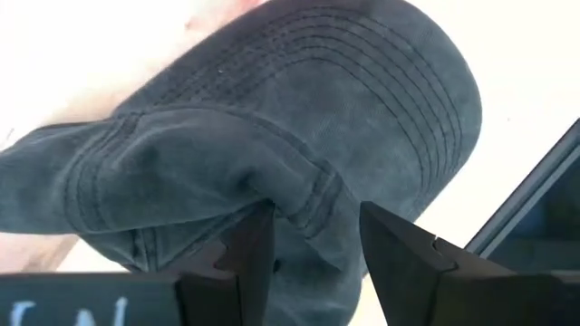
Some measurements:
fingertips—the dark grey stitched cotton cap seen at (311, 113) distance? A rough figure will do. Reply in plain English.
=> About 2 in straight-line.
